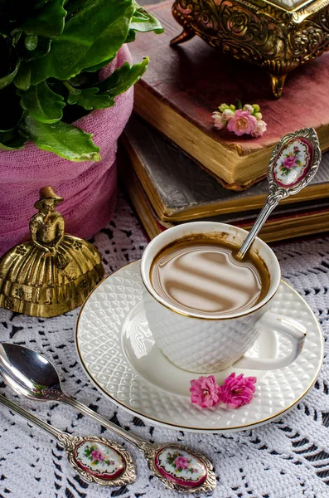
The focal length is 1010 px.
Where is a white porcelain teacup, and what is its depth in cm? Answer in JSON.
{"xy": [215, 329], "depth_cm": 55.2}
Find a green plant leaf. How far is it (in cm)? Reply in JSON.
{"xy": [107, 87], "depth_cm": 60.1}
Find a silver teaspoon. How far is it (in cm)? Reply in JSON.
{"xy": [287, 174], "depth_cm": 62.1}
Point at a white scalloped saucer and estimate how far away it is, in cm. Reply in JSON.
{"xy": [166, 383], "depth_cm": 57.8}
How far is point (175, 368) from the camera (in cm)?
58.9
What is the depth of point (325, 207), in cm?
69.7
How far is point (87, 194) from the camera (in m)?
0.673
